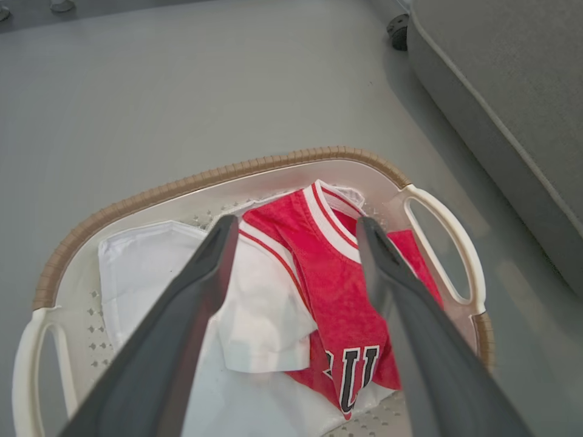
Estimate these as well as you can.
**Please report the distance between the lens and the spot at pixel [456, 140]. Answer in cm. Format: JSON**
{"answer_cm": 49.5}

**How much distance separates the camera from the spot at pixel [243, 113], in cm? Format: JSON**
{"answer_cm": 44.0}

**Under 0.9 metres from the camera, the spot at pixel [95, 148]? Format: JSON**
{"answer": true}

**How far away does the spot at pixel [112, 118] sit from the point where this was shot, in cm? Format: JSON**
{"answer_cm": 40.1}

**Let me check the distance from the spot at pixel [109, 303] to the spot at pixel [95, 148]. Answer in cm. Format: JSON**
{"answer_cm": 24.4}

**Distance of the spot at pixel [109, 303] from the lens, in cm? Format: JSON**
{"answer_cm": 23.6}

